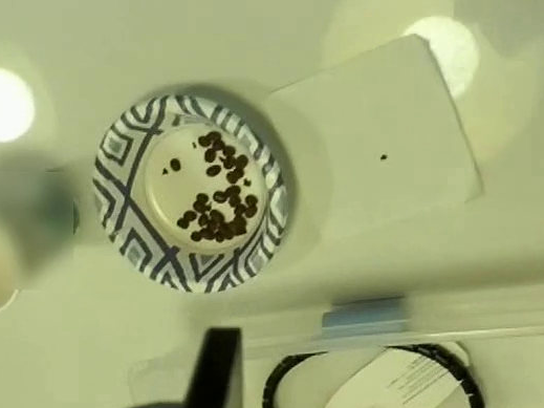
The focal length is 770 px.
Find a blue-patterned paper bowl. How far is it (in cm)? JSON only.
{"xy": [192, 191], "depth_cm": 59.7}
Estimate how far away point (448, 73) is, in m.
0.516
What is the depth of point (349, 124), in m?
0.547
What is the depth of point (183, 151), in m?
0.586
